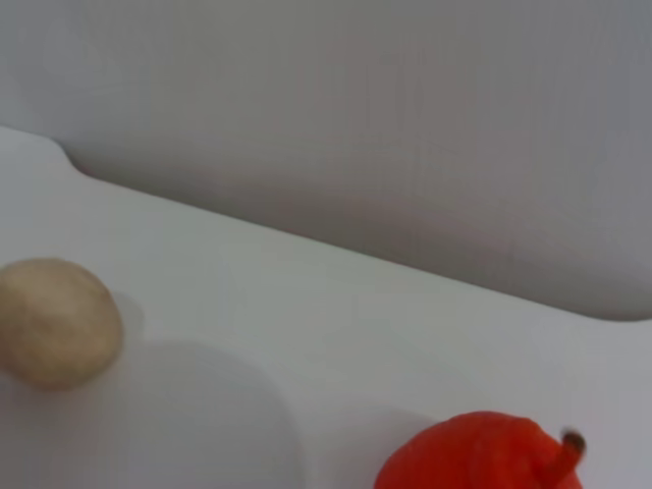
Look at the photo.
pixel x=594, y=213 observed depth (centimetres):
27.9
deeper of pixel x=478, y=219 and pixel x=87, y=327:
pixel x=478, y=219
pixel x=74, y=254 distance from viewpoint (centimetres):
32.8
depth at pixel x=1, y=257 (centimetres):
32.6
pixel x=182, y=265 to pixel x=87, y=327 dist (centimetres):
7.0
